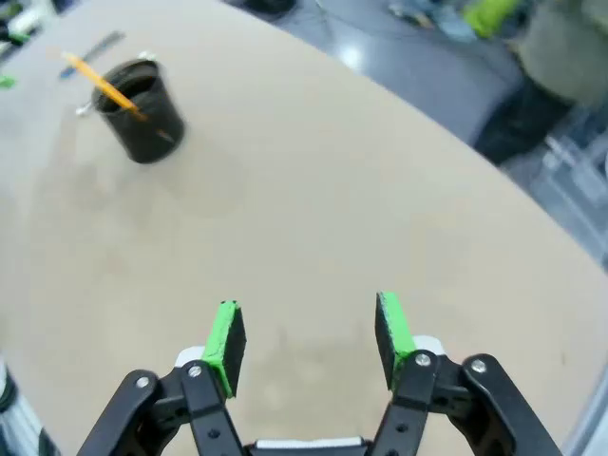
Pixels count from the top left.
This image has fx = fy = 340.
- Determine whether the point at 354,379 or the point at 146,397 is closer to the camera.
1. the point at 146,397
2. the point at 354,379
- 1.
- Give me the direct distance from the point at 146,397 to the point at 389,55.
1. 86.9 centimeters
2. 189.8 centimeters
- 2.
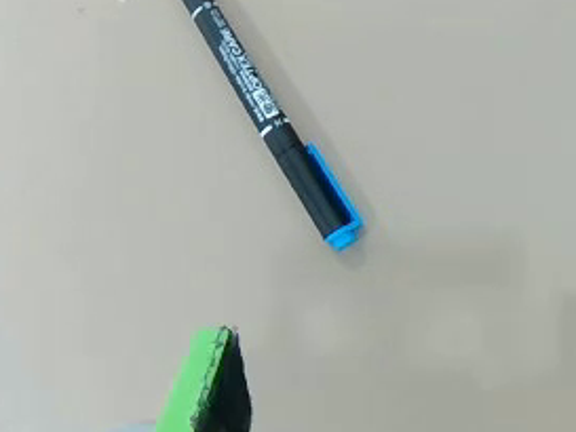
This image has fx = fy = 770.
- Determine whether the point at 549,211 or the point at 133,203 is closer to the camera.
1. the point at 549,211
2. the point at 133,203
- 1.
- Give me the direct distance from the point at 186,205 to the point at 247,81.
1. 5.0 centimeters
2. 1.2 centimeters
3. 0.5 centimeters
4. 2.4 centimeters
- 1.
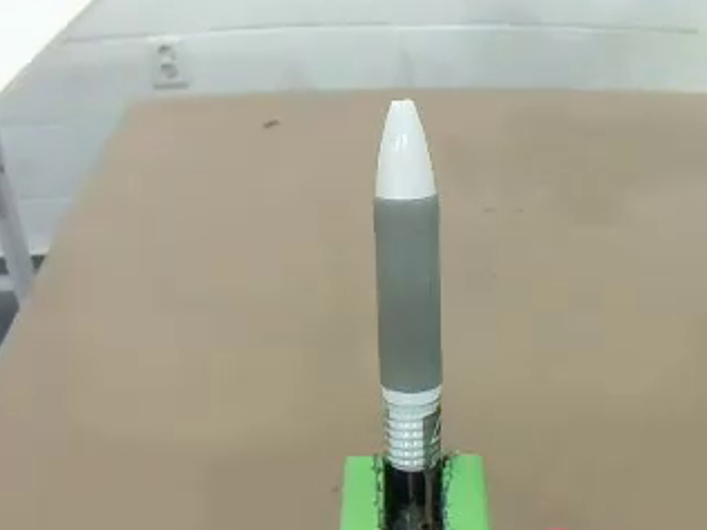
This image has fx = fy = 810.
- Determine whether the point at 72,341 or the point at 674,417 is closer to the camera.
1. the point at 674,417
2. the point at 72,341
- 1.
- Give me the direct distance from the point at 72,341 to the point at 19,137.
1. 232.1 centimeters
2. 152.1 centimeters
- 2.
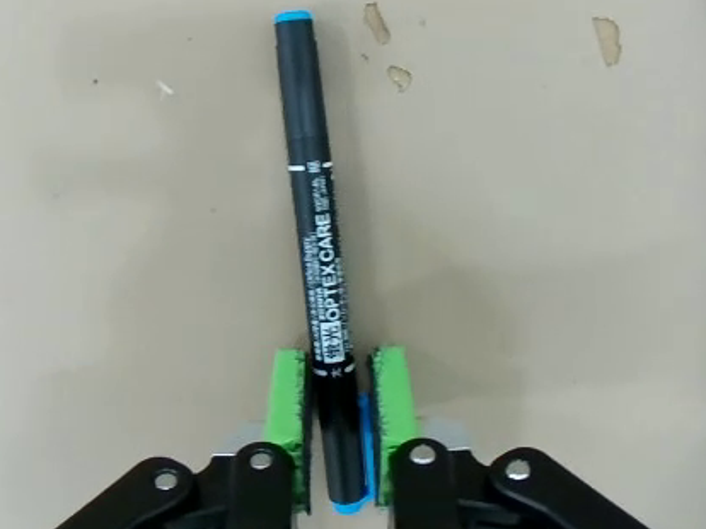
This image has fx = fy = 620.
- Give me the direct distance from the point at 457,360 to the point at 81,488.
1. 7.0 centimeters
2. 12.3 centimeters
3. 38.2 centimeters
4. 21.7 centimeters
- 2.
